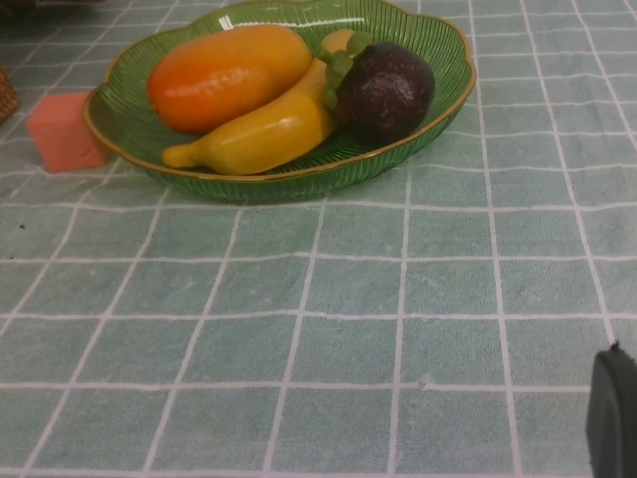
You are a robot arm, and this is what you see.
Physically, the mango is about 4.2 inches in length.
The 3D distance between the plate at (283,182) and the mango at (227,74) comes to 3.7 inches.
